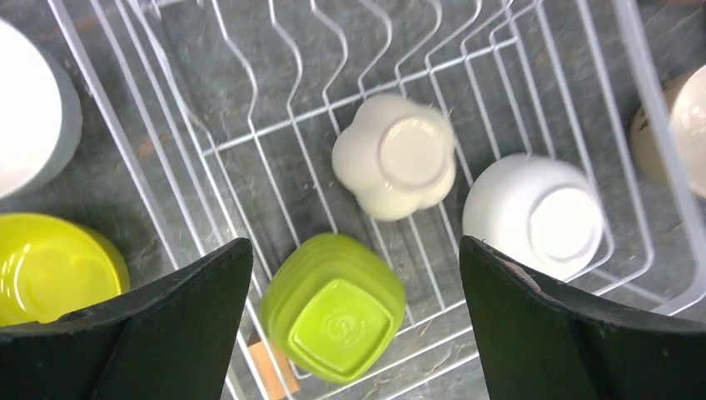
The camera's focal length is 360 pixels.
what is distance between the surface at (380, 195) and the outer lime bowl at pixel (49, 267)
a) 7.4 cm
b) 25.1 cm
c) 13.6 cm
b)
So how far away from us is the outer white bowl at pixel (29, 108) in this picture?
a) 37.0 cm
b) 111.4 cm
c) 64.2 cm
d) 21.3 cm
d)
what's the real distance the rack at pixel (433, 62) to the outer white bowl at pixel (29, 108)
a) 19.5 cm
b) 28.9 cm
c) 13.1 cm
b)
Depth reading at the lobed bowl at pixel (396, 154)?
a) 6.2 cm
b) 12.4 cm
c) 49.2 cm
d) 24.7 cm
d)
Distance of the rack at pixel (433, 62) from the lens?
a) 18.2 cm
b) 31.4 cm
b)
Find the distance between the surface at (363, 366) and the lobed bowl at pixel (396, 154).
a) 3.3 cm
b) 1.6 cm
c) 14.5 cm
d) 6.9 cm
c)
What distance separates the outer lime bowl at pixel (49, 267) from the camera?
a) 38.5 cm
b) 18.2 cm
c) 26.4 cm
c)
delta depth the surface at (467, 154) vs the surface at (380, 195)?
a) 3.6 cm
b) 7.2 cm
b)
